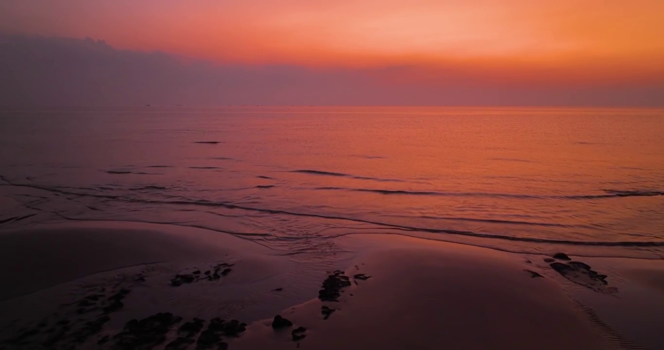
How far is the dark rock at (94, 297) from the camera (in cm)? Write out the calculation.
Opposite edges: (85, 297), (103, 297)
Physical size: about 32.6 cm
Size in pixels = 103 - 85 = 18 px
Focal length: about 360 px
Distance = focal length * physical size / size in pixels = 360 * 32.6 / 18 = 652.0 cm
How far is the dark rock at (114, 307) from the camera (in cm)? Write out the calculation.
Opposite edges: (104, 311), (122, 302)
Physical size: about 37.3 cm
Size in pixels = sqrt((122 - 104)^2 + (311 - 302)^2) = 20 px
Distance = focal length * physical size / size in pixels = 360 * 37.3 / 20 = 671.4 cm
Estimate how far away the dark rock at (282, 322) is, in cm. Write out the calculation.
Opposite edges: (271, 323), (293, 323)
Physical size: about 35.2 cm
Size in pixels = 293 - 271 = 22 px
Distance = focal length * physical size / size in pixels = 360 * 35.2 / 22 = 576.0 cm
